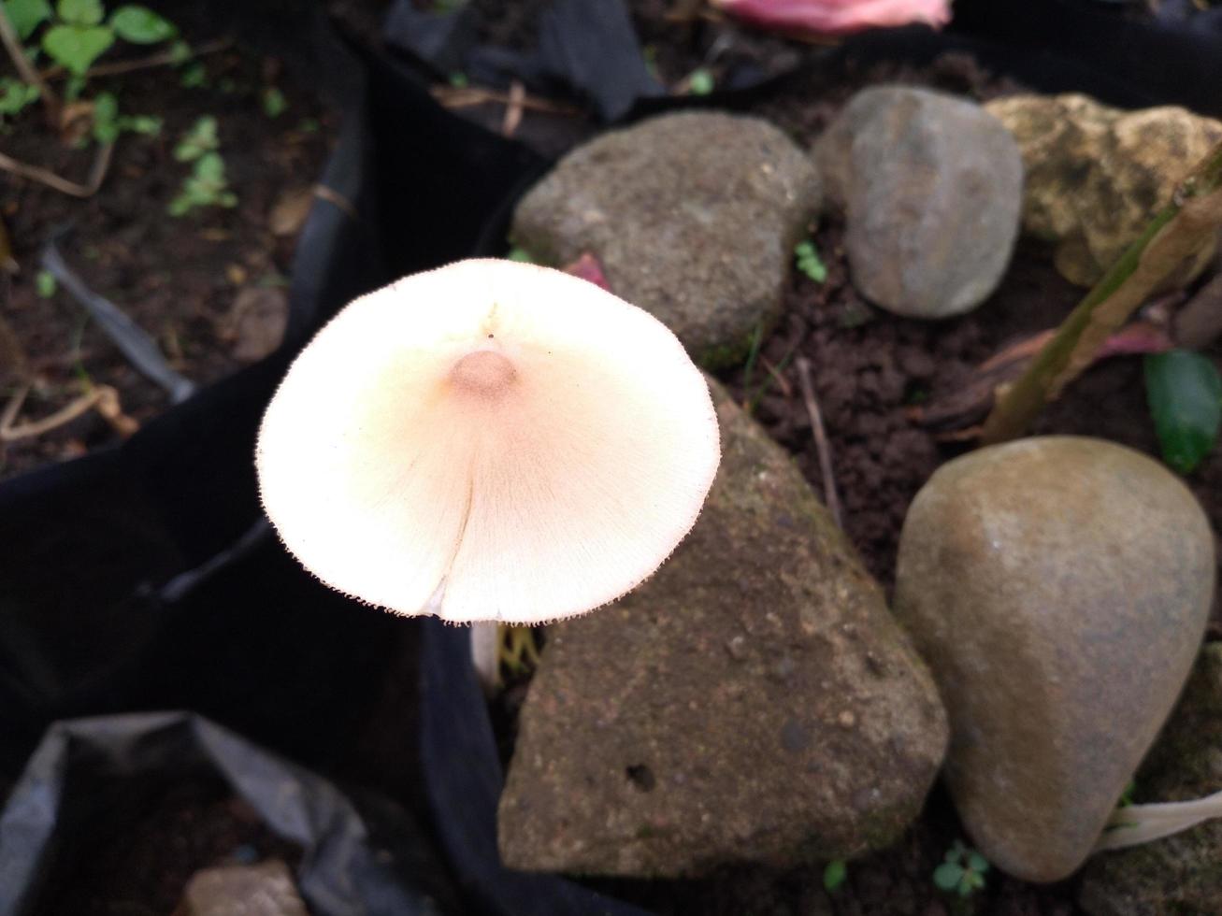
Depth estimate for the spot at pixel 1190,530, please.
~26.1 centimeters
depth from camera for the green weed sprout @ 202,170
~35.6 centimeters
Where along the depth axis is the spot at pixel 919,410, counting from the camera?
~30.8 centimeters
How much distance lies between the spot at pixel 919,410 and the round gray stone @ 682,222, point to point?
~8.4 centimeters
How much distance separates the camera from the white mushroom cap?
~20.4 centimeters
